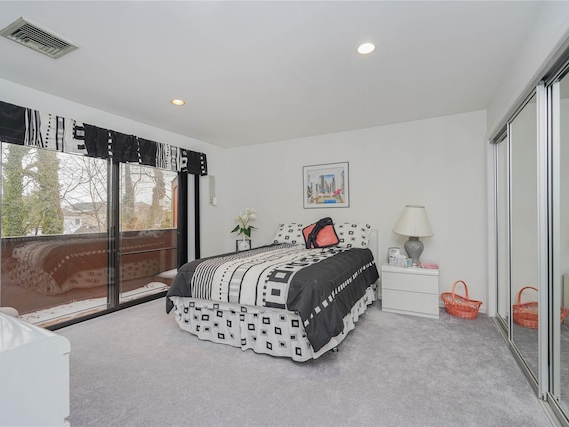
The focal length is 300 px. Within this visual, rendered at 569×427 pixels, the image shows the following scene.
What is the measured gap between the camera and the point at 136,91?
282 cm

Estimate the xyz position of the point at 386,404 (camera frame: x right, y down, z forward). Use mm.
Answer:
(597, 1120, 1742)

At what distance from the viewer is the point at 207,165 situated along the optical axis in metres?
4.75

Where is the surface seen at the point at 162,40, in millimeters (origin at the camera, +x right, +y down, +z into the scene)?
(-840, -1189, 2028)

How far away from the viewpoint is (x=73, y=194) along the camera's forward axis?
123 inches

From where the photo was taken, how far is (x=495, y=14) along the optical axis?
181cm

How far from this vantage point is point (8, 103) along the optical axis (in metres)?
2.53

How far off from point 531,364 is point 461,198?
1980mm

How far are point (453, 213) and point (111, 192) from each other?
4065 mm

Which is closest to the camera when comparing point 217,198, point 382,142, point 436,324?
point 436,324

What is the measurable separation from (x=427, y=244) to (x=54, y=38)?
13.3ft

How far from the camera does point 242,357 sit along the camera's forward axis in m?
2.32

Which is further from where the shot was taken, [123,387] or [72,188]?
[72,188]

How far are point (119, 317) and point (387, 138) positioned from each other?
12.7 ft

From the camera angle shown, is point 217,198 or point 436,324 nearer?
point 436,324

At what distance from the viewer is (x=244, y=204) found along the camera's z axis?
5037mm

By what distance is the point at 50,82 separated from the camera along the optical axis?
2603 mm

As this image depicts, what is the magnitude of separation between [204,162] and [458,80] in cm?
342

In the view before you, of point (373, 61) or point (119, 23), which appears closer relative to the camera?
point (119, 23)

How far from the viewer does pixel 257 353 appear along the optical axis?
2.37m

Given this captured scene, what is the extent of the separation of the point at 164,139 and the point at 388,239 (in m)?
3.33

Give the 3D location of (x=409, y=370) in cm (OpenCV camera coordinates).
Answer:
(89, 112, 211)

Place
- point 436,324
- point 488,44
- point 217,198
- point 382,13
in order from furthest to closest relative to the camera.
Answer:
point 217,198 → point 436,324 → point 488,44 → point 382,13
